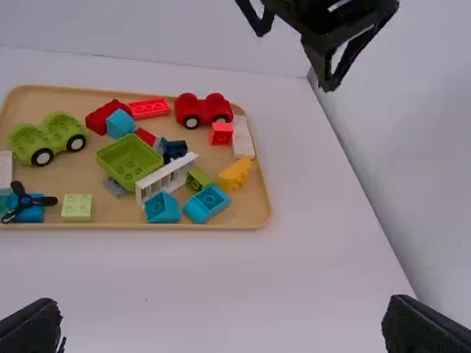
Going to the green block seen at (130, 160) and then back again, does the gripper move leftward first, in the camera's view?

Yes.

If the gripper moves right in the camera's view, relative to the green block seen at (130, 160) is it heading away from it or toward it?

Away from it.

